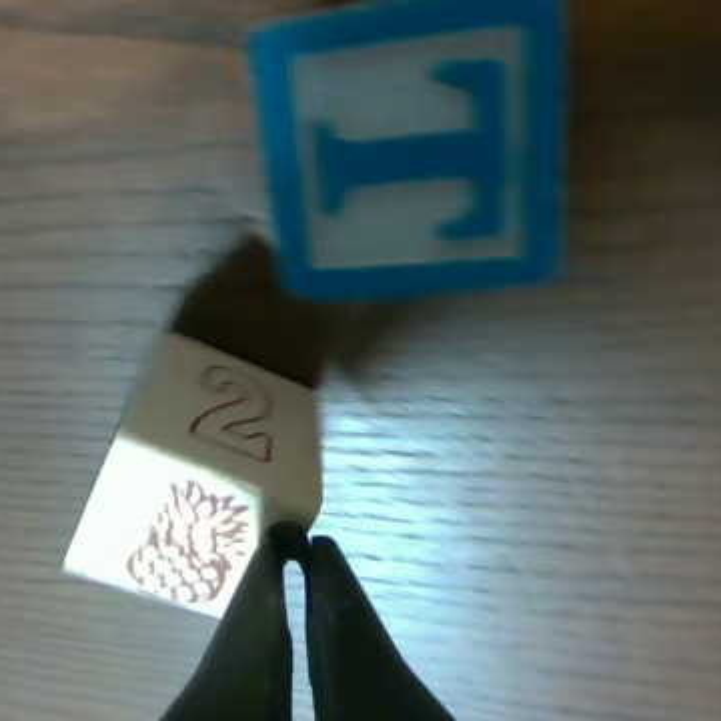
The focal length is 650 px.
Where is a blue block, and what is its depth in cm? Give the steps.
Pixel: (411, 89)
Edge pixels: (266, 160), (563, 135)
Size in the image = √((563 − 266)² + (160 − 135)²) = 298 px
Real size ≈ 3.1 cm
Depth = focal length × real size ÷ size in the image = 650 × 3.1 ÷ 298 = 6.8 cm
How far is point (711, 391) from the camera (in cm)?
10.1
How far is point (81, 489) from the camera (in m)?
0.14
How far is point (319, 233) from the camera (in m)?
0.07
